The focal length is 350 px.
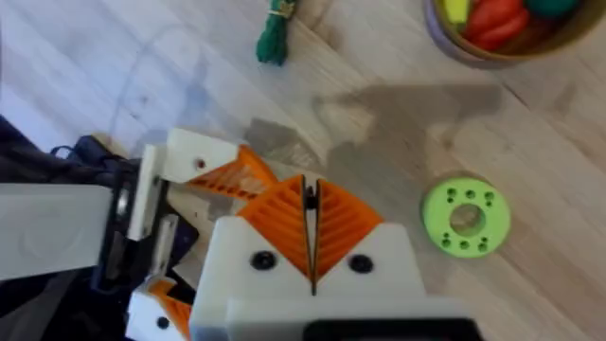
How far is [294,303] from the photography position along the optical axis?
107 mm

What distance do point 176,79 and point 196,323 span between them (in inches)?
14.90

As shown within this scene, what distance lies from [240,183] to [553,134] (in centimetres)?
33.3

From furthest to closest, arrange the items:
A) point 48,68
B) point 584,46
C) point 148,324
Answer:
point 48,68 → point 584,46 → point 148,324

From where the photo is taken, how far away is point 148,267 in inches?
11.31

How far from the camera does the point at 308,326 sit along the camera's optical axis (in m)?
0.097

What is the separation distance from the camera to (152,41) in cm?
42.2

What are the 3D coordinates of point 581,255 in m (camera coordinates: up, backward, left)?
(-0.100, -0.383, -0.305)

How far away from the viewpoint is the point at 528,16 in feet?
0.996

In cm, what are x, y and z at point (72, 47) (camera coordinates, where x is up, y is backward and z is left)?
(15.0, -44.0, 29.9)

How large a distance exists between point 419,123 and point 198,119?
0.265m

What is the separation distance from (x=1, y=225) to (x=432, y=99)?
0.379m

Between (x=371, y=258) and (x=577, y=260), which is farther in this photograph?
(x=577, y=260)

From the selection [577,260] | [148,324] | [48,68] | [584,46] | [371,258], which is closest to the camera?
[371,258]

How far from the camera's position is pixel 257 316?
0.330 ft

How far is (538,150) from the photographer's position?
1.224 ft

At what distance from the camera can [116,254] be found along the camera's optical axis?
25.9cm

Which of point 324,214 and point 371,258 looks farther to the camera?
point 324,214

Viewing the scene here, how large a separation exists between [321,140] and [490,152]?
18.8cm

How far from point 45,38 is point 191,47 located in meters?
0.200

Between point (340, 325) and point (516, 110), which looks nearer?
point (340, 325)

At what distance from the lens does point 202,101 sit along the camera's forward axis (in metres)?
0.425

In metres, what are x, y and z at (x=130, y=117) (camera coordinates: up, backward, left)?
(0.061, -0.444, 0.227)
